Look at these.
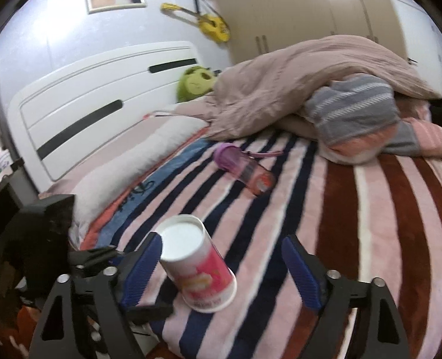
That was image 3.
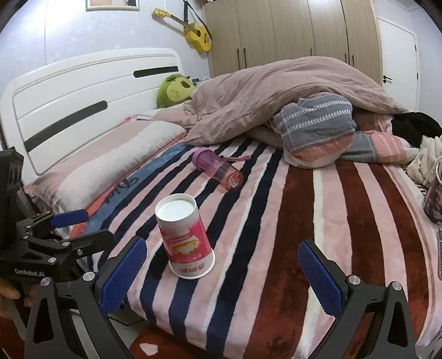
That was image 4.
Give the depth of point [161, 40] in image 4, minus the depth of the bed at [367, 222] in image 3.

38.4 in

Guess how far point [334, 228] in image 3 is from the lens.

9.3 in

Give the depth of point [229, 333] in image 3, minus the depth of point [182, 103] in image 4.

-41.7 in

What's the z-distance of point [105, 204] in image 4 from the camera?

17.2 in

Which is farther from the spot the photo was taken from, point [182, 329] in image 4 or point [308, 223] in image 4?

Point [308, 223] in image 4

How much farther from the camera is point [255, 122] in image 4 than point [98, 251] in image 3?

17.3 in

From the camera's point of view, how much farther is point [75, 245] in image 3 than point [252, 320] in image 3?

7.3 in

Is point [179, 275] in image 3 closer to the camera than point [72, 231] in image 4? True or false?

True

